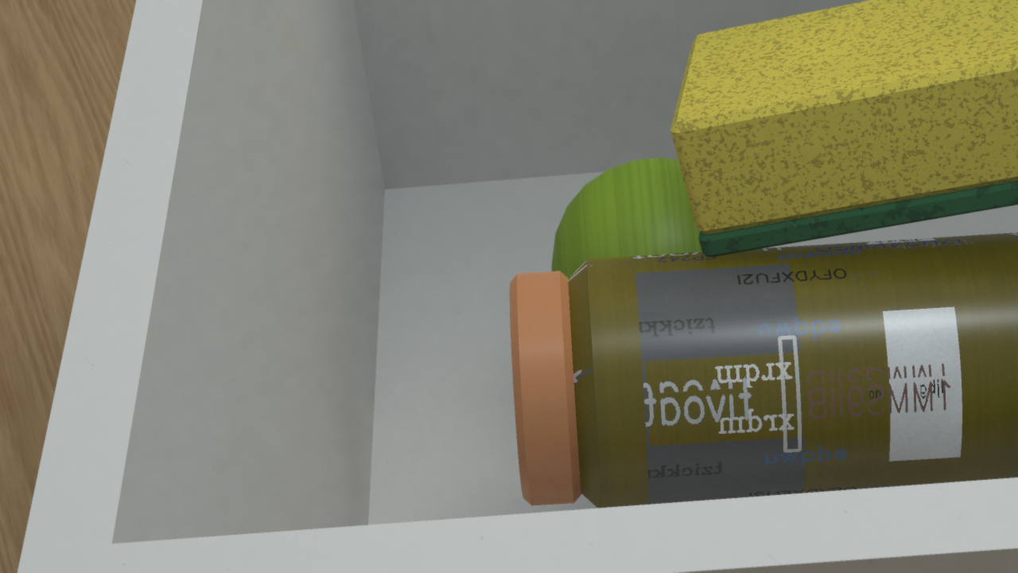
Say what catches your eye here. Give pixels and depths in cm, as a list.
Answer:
- jar (767, 371): 53.8 cm

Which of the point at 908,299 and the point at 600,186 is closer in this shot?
the point at 908,299

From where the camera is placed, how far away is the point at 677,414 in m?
0.54

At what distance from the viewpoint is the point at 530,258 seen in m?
0.69

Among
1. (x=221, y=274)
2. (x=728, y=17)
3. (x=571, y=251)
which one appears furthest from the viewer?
(x=728, y=17)

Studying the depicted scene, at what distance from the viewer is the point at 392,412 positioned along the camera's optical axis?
0.65m

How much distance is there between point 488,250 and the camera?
0.70 meters

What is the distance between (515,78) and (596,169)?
0.04 m

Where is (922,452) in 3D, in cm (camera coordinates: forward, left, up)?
(54.4, -10.2, -4.1)

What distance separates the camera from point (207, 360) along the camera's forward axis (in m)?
0.40

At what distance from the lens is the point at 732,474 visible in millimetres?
548

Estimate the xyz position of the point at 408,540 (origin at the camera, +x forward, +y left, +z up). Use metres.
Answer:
(0.311, 0.014, -0.036)

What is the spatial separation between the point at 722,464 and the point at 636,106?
0.19 meters

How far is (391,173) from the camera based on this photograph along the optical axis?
0.72 meters

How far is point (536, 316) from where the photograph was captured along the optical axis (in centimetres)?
54.9

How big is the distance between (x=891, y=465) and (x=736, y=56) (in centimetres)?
11.4

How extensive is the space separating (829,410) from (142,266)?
226mm

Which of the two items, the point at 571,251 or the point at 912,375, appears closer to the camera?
the point at 912,375
